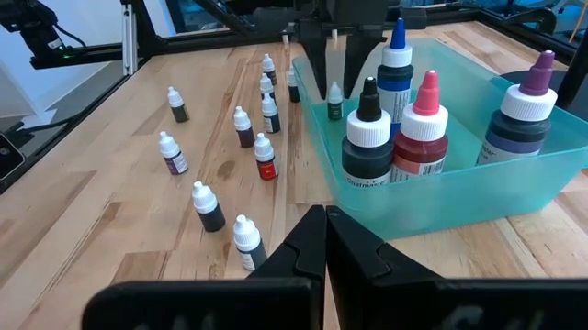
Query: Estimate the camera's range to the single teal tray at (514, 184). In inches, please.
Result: 8 inches
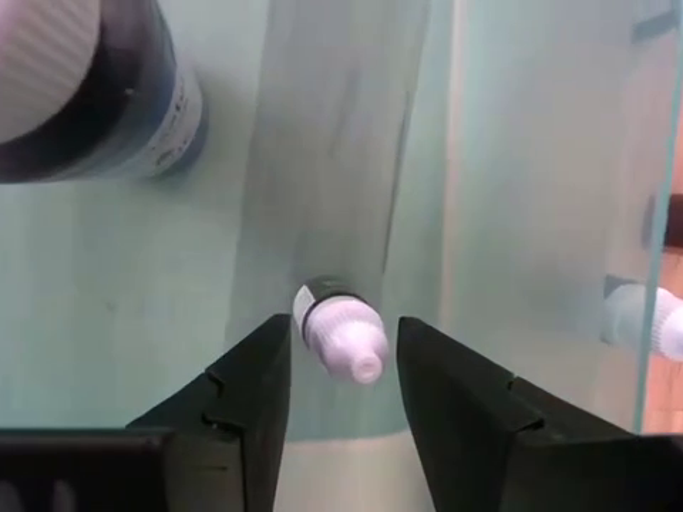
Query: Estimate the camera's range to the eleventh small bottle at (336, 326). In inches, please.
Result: 4 inches
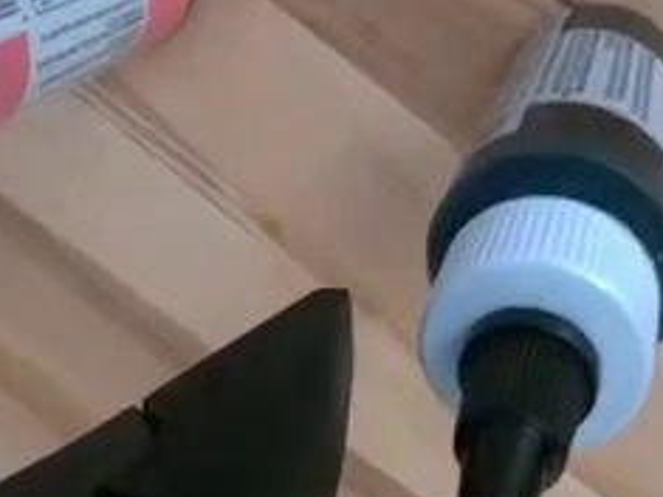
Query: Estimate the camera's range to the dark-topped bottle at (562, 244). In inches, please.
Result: 4 inches
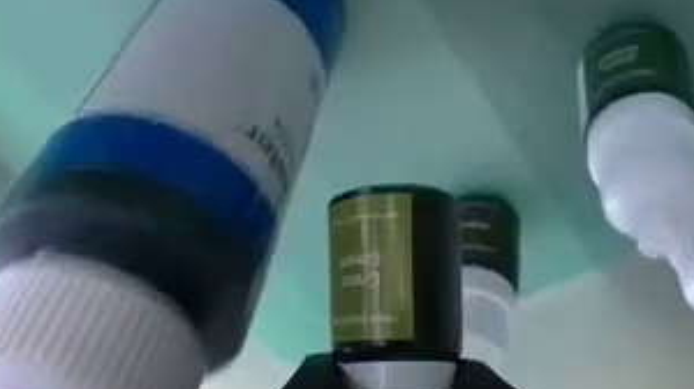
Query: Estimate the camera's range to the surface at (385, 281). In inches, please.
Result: 4 inches
